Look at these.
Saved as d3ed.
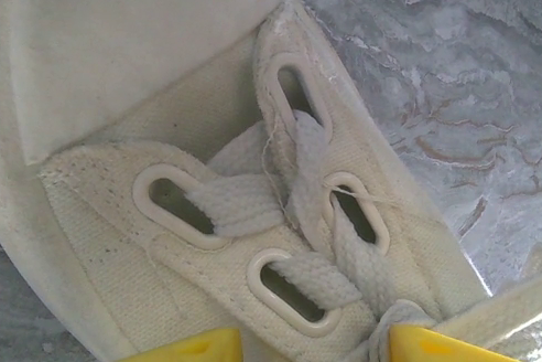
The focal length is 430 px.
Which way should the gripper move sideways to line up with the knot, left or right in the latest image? right
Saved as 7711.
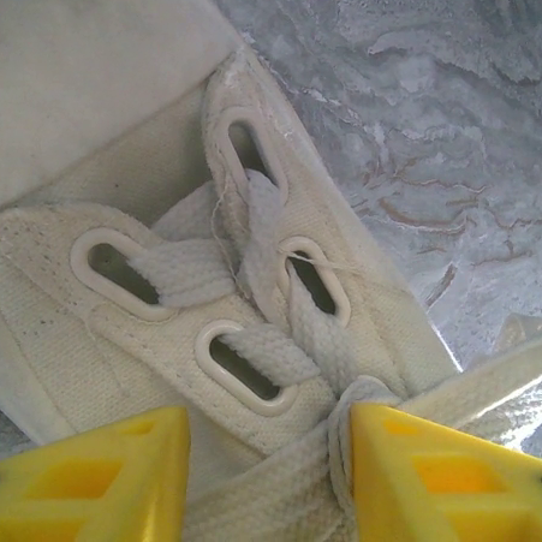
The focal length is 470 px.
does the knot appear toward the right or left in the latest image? right
